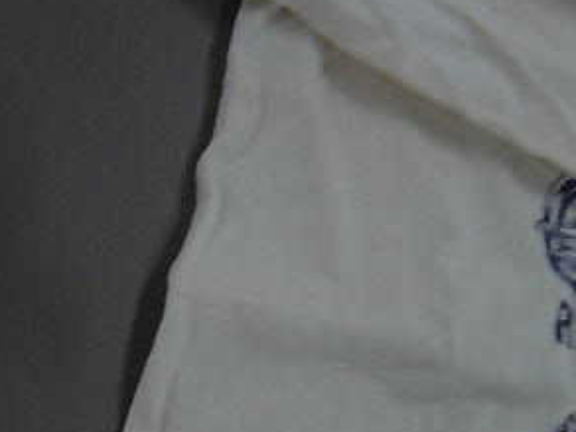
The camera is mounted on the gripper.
depth to the spot at pixel 423,340 - 29.4 cm
depth to the spot at pixel 521,135 - 31.8 cm
depth to the spot at pixel 571,429 - 31.6 cm
depth to the spot at pixel 290,50 - 29.0 cm
